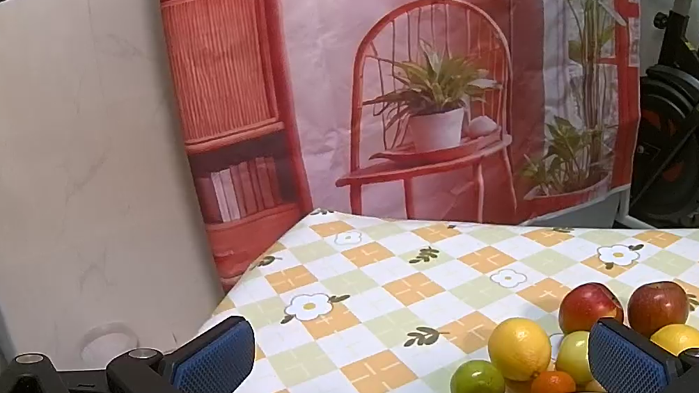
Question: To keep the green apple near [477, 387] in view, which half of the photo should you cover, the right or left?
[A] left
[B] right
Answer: A

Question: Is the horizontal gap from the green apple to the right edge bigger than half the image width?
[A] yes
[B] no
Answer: B

